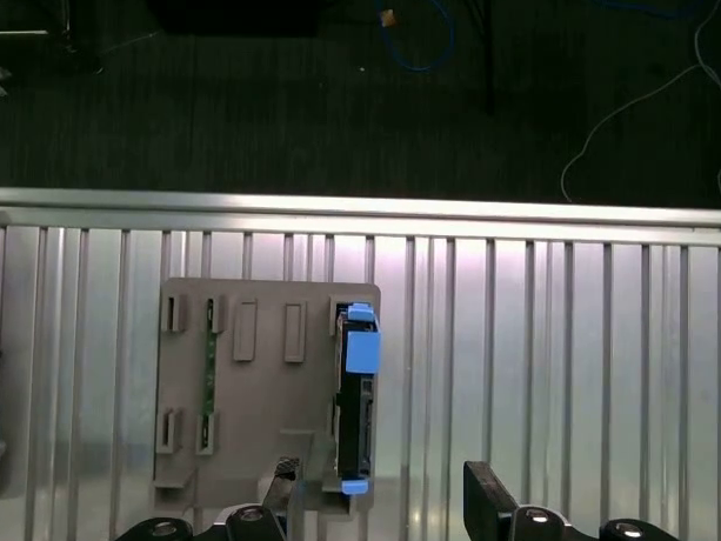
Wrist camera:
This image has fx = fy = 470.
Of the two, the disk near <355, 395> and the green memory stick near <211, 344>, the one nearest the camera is the disk.
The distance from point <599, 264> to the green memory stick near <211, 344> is 385 mm.
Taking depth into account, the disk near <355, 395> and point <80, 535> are 344 mm apart.
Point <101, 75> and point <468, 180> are 1039 mm apart.
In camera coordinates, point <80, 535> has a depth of 433 mm.
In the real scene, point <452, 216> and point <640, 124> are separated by 1177 mm, point to point.
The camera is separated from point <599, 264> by 466 mm.
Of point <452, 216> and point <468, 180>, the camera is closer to point <452, 216>.
